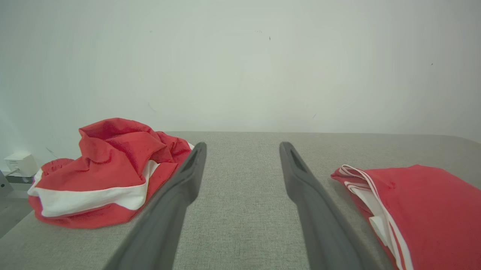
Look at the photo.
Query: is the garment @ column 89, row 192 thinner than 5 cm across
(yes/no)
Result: No.
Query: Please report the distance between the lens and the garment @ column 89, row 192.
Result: Approximately 210 mm.
